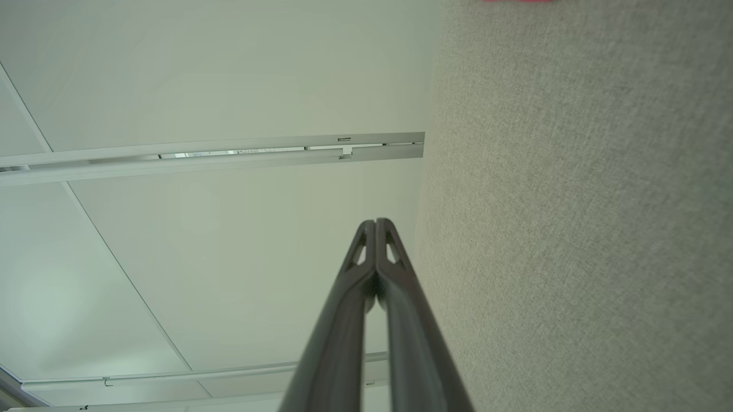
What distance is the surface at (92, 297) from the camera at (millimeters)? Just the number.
885

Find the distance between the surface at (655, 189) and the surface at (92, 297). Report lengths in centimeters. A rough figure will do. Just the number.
130

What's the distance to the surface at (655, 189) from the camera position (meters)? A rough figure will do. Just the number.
0.11

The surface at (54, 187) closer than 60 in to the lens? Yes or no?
Yes

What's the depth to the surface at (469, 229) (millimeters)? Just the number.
269

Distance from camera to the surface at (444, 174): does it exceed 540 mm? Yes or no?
No

